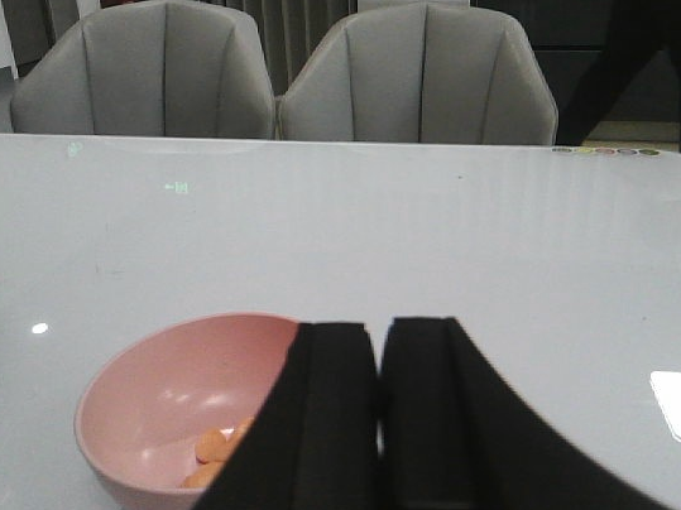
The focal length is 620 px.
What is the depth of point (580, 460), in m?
0.072
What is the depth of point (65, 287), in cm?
52.8
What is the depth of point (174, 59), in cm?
120.7
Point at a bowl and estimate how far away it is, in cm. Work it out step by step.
Location: (204, 375)
Endpoints: (119, 354), (227, 428)
Size in the image = √((227 − 119)² + (428 − 354)²) = 131 px
Real size ≈ 7.6 cm
Depth = focal length × real size ÷ size in the image = 620 × 7.6 ÷ 131 = 36.0 cm
